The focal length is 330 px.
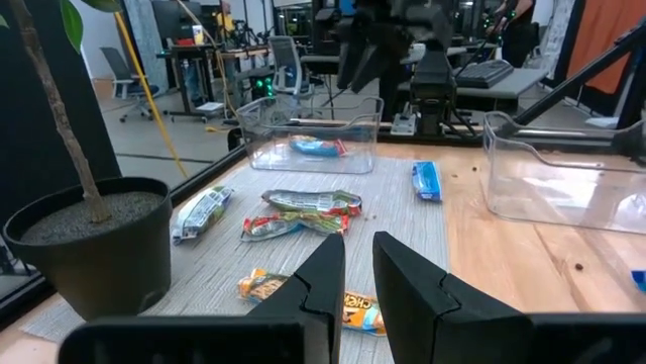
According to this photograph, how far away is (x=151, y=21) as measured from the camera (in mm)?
3905

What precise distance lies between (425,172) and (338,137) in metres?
0.155

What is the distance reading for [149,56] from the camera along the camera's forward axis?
13.355 feet

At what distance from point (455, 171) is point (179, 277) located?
0.460m

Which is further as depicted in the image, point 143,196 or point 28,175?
point 28,175

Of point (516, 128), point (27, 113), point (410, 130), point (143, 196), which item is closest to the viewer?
point (143, 196)

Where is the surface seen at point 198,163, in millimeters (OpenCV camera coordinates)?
(-1107, -191, 2836)

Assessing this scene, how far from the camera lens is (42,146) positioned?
147.0cm

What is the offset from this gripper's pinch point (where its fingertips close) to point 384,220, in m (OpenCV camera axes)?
(0.066, 0.028, 0.320)

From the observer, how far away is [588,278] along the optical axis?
320 mm

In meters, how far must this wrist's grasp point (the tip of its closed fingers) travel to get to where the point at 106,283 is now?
0.252

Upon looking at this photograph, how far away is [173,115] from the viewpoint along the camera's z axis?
435.5 cm

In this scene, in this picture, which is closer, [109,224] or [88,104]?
[109,224]

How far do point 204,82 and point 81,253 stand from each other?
4.208 metres

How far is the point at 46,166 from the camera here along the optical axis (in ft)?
4.903

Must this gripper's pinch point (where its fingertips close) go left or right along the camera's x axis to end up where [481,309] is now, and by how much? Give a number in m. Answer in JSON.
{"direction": "right", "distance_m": 0.018}

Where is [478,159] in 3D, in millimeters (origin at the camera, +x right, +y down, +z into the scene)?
(291, -49, 619)

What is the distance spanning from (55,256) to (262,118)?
0.421 m

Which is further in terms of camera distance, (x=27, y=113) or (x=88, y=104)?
(x=88, y=104)

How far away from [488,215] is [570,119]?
3680 mm

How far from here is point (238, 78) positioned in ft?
13.159

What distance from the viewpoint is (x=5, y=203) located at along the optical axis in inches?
55.07

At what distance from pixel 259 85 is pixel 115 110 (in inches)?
80.02

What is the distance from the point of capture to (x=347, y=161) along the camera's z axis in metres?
0.573

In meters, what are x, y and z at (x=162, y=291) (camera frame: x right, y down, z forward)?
(-0.157, 0.102, 0.312)

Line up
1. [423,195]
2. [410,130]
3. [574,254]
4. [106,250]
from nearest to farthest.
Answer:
[106,250], [574,254], [423,195], [410,130]

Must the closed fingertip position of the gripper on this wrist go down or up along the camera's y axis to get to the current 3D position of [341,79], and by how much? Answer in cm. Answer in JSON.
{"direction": "up", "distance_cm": 14.9}
